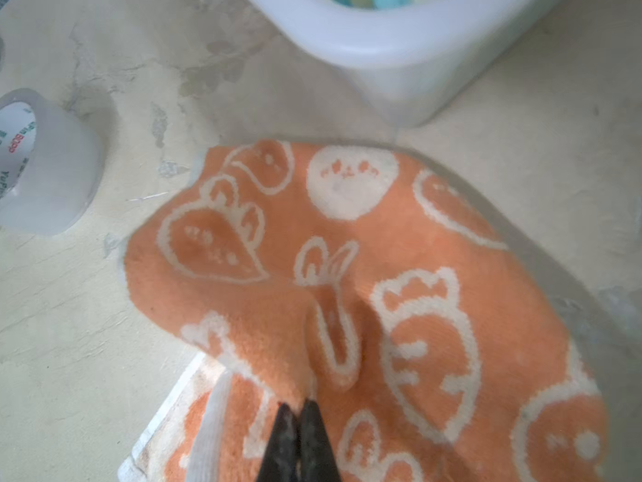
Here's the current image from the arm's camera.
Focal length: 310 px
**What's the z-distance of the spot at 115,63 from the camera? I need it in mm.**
269

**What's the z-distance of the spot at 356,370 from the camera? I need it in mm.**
131

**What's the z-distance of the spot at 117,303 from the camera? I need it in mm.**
211

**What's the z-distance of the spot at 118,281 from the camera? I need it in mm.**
215

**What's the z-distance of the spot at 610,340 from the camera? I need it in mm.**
140

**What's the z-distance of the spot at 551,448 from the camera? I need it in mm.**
111

